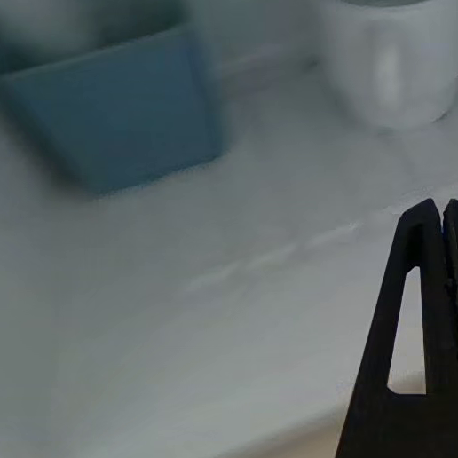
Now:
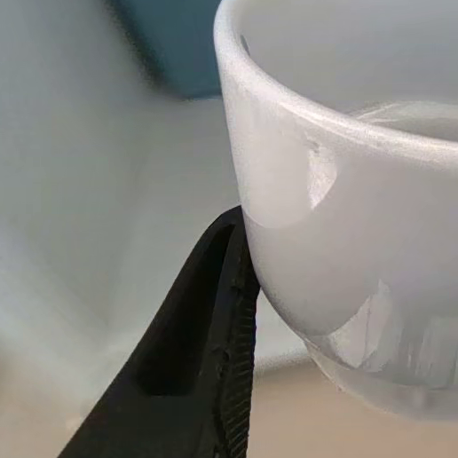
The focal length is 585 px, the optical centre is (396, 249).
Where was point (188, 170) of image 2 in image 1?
[115, 266]
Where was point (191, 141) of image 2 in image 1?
[113, 234]
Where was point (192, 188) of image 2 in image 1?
[122, 284]
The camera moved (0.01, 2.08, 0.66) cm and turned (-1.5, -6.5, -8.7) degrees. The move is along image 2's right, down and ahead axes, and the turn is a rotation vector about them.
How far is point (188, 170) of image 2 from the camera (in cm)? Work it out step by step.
In image 1: (115, 266)
Lens distortion: small
With the camera's turn undone = (115, 266) rotated by (1.5, 6.5, 8.7) degrees = (194, 214)
Disparity in y = 214 - 170 = 44 px
Pixels from centre = 214 - 249 = -35 px
Depth = (focal length × move down - pixels from centre × move ahead) / disparity = (585 × 2.08 - (-35) × 0.66) / 44 = (1216.8 - (-23.1)) / 44 = 1239.9 / 44 = 28.2 cm
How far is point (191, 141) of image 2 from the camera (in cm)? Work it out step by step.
In image 1: (113, 234)
Lens distortion: small
With the camera's turn undone = (113, 234) rotated by (1.5, 6.5, 8.7) degrees = (197, 184)
Disparity in y = 184 - 141 = 43 px
Pixels from centre = 184 - 249 = -65 px
Depth = (focal length × move down - pixels from centre × move ahead) / disparity = (585 × 2.08 - (-65) × 0.66) / 43 = (1216.8 - (-42.9)) / 43 = 1259.7 / 43 = 29.3 cm
